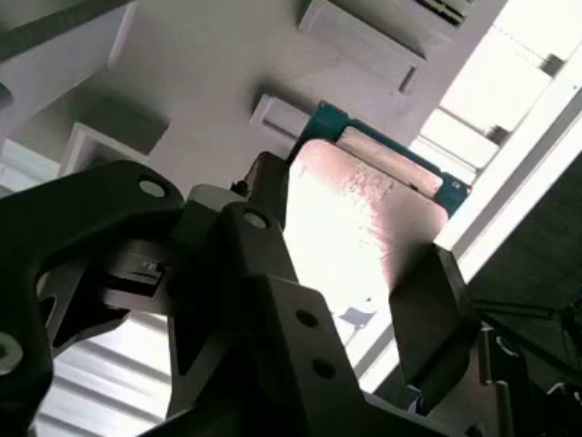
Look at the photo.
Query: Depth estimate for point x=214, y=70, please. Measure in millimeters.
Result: Estimated at 274 mm.
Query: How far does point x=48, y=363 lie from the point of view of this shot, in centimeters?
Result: That's 6.9 cm.
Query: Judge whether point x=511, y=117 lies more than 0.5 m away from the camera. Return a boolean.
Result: False
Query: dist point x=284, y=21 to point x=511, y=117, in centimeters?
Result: About 11.9 cm, straight-line.
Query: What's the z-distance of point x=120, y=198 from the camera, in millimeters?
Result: It's roughly 105 mm from the lens.
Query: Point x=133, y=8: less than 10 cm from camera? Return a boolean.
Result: False
